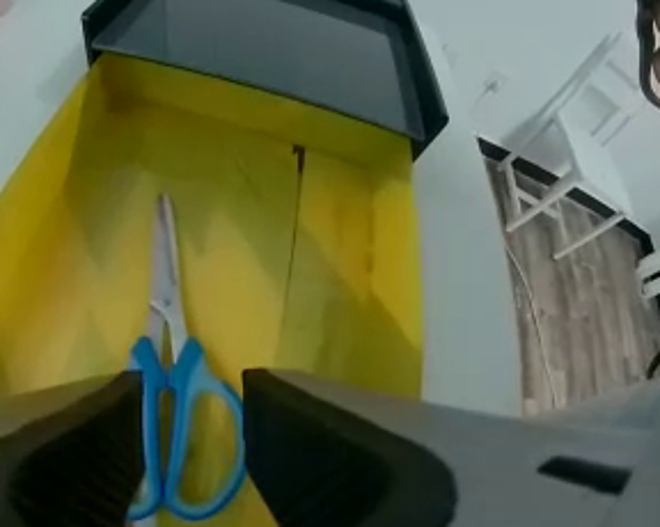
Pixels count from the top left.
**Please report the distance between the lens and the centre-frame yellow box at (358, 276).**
around 21.0 cm

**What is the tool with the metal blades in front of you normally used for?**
Cutting things such as paper

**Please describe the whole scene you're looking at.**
My gripper's dark-tipped fingers are either side of the handles of a pair of scissors, which lie in an open yellow container with a dark grey piece at its far end. The container is on a pale surface. Off to the right, a white chair stands on a wood-look floor, with a thin cable running down nearby.

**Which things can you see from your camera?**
I can see blue-handled scissors, a yellow box with a dark grey panel at its far end, a white chair, a wood-look floor, a cable and my gripper's fingers.

